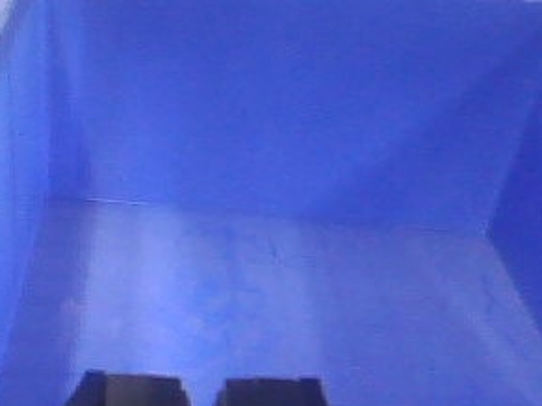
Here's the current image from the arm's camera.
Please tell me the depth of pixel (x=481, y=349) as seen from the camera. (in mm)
535 mm
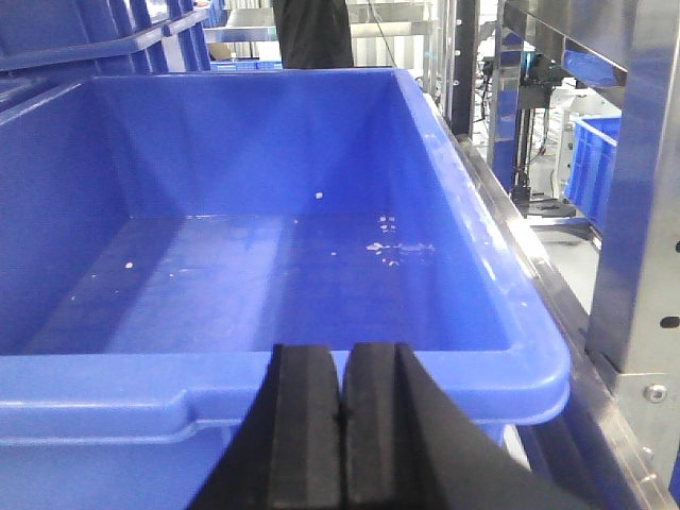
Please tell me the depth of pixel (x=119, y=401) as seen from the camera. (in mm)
136 mm
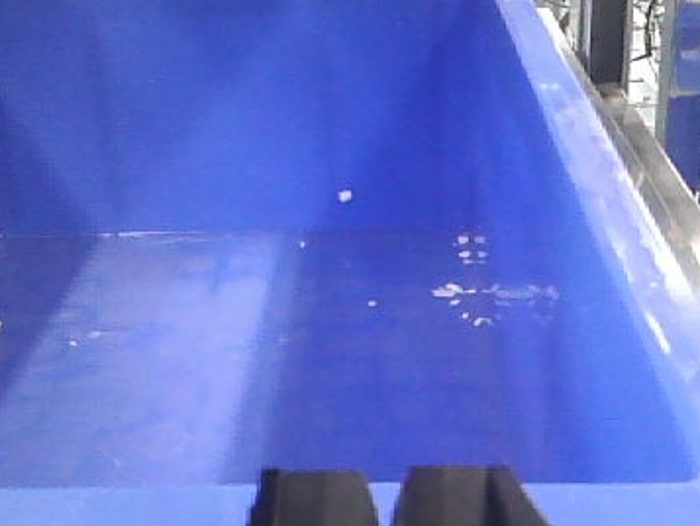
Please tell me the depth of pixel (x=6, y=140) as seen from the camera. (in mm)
608 mm
